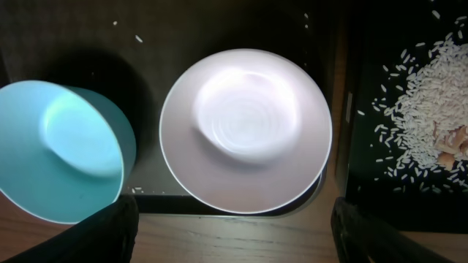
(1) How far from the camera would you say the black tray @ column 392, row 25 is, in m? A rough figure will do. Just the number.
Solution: 0.18
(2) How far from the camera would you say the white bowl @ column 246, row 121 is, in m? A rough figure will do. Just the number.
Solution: 0.21
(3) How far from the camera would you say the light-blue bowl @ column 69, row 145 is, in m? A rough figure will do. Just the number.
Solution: 0.23
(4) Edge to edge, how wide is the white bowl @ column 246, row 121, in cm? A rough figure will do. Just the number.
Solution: 12
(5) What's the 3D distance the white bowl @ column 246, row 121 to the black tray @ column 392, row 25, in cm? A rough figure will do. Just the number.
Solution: 13
